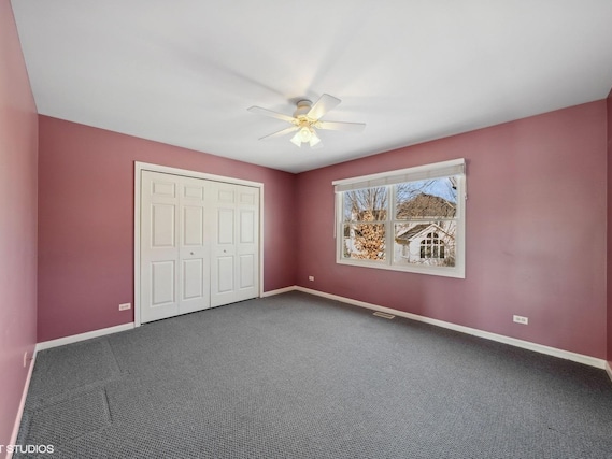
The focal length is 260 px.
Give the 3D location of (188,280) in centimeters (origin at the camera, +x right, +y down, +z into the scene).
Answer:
(-175, 76, 396)

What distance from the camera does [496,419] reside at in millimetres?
1755

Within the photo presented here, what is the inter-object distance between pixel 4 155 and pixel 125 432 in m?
1.76

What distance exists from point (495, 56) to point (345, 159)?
8.87ft

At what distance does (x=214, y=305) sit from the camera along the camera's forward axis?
423 cm

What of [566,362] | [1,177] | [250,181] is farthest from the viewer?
[250,181]

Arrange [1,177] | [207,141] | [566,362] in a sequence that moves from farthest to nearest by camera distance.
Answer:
1. [207,141]
2. [566,362]
3. [1,177]

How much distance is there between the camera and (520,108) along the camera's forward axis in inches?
101

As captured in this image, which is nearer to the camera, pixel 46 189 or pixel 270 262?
pixel 46 189

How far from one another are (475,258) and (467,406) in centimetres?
179

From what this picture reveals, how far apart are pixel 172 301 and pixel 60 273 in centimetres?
129

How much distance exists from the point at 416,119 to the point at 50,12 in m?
2.99

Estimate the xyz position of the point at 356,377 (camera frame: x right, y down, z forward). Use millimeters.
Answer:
(439, 1283, 2270)

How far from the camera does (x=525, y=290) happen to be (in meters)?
2.77

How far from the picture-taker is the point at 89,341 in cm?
300

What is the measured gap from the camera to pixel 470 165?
10.4 feet

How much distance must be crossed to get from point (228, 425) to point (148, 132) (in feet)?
10.8

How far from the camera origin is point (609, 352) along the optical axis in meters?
2.29

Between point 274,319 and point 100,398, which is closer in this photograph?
point 100,398

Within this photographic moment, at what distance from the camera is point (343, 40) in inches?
66.5

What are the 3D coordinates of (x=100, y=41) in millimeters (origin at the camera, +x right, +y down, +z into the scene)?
(-1343, -1232, 1740)

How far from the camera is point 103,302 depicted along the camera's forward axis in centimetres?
320

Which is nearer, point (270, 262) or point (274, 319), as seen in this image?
point (274, 319)
